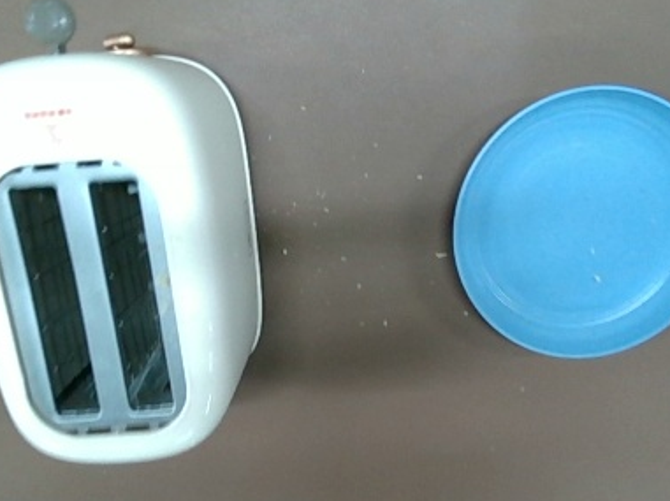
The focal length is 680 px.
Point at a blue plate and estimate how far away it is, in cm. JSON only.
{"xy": [593, 206], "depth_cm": 50.4}
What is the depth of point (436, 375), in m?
0.548
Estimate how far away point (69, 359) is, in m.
0.411
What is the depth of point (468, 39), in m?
0.473
